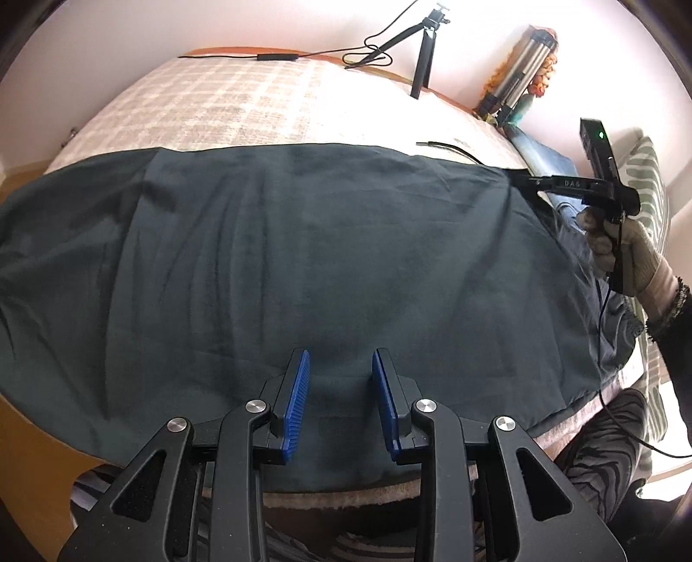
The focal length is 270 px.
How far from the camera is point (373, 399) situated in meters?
0.13

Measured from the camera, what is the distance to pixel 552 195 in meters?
0.36

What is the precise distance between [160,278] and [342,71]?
0.42m

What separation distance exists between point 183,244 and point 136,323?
5.5 cm

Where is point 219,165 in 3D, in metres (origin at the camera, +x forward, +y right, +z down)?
(0.172, -0.093, -0.092)

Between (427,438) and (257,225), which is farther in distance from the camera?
(257,225)

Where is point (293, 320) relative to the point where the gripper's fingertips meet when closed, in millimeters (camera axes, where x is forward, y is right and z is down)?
(9, -25, -17)

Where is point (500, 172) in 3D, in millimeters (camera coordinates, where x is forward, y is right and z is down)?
(288, 211, -152)

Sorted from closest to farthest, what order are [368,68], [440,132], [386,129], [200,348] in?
1. [200,348]
2. [386,129]
3. [440,132]
4. [368,68]

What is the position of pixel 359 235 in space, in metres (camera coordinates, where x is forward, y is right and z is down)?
(0.175, 0.011, -0.034)

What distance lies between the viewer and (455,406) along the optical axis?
0.462 ft

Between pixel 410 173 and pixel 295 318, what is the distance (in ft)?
0.55

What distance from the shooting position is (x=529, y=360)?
17.3 centimetres

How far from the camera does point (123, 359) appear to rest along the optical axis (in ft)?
0.33

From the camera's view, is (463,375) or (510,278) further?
(510,278)

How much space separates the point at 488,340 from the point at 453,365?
39mm

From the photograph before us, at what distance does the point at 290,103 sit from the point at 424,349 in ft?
0.92

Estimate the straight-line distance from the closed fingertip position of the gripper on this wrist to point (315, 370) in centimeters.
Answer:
1.6

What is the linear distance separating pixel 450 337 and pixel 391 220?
0.305 feet

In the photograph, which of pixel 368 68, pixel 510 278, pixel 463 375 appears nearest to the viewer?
pixel 463 375

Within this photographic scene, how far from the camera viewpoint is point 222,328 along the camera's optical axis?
128mm

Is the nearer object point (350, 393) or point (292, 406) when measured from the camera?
point (292, 406)

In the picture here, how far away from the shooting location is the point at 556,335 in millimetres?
200

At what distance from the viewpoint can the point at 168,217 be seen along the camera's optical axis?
0.14 meters

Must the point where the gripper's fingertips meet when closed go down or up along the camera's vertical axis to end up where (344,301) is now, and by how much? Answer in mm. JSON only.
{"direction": "up", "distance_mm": 27}

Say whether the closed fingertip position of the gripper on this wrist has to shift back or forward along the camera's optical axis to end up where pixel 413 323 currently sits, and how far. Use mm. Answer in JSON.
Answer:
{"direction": "forward", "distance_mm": 26}

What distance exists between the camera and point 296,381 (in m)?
0.09
